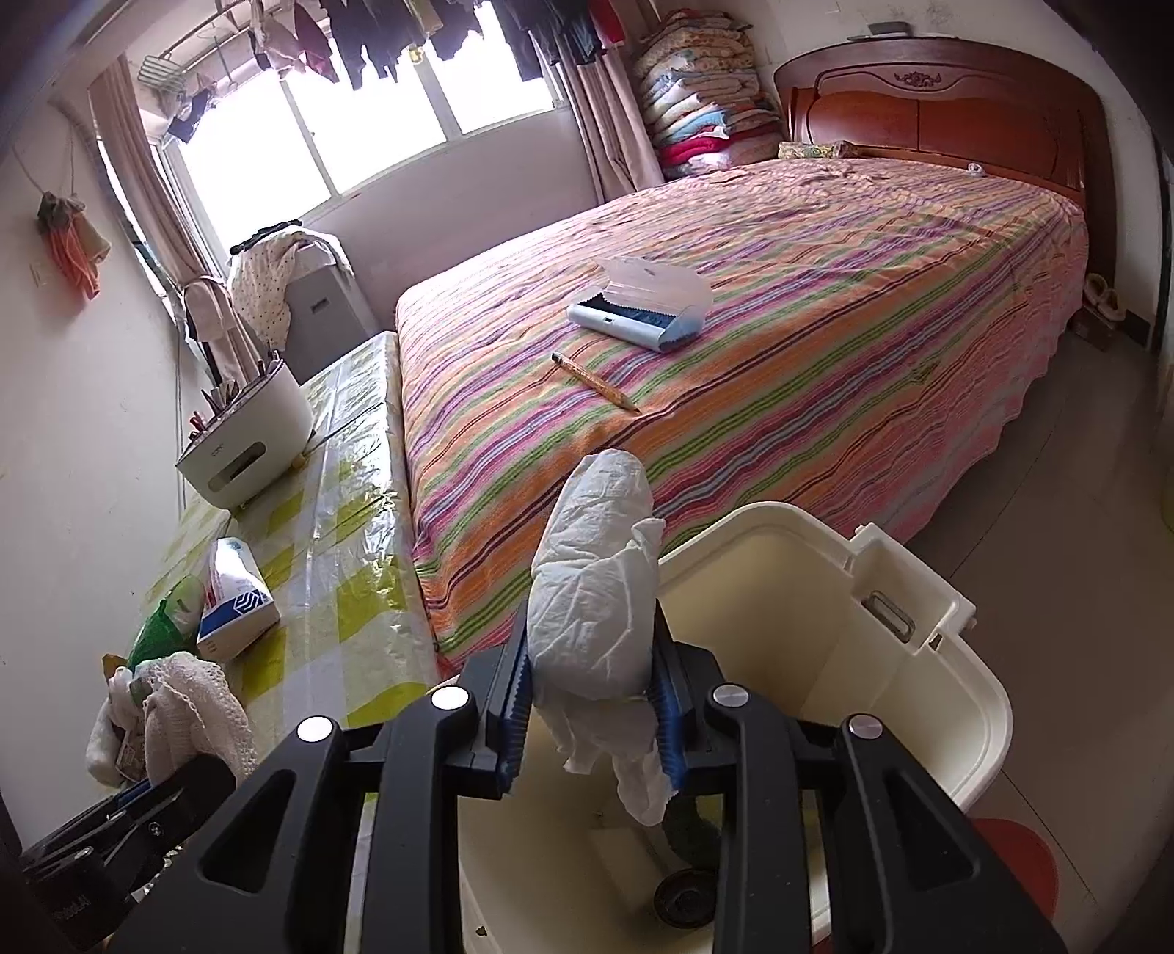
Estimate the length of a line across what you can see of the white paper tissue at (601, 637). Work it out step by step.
True size: about 2.7 cm
Endpoints: (528, 639), (652, 636)
Size in pixels = sqrt((652 - 528)^2 + (639 - 636)^2) = 124 px
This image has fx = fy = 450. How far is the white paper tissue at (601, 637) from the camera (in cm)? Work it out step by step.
Distance = focal length * true size / size in pixels = 450 * 2.7 / 124 = 9.8 cm
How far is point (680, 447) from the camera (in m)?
0.299
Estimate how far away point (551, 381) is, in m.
0.385
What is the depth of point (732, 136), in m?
1.649
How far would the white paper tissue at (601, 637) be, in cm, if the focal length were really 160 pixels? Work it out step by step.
Distance = focal length * true size / size in pixels = 160 * 2.7 / 124 = 3.5 cm
